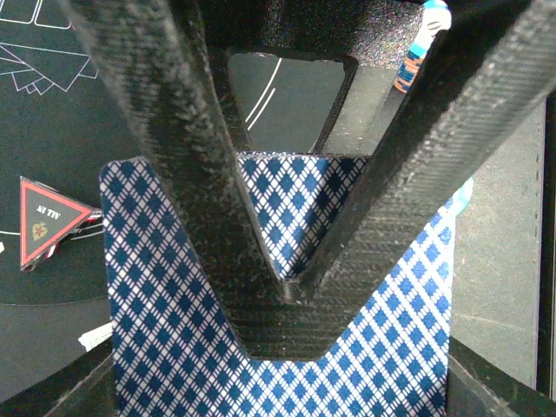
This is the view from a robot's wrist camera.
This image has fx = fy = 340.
Give the depth of pixel (215, 251) relative to the camera. In cm, please. Just the number.
5.3

Tell me the distance between the camera and pixel (397, 271). In cm, please. Just the number.
6.3

Range to the red triangle token at (48, 220)? In cm, please. Just the number.
23.9

Pixel (121, 215) nearer to the lens than pixel (102, 297)? True or false?
True

Where along the depth axis is pixel (43, 248), counting from the camera? In cm, please. Just the number.
23.6

How far back from the lens is pixel (127, 286)? In cm, please. Just the number.
6.2

Estimate the distance from the camera to pixel (347, 261). In cm, please. Just the number.
5.3

How long would a straight line from pixel (215, 251) to the red triangle token at (48, 220) be? In cm, please. Just the number.
24.2

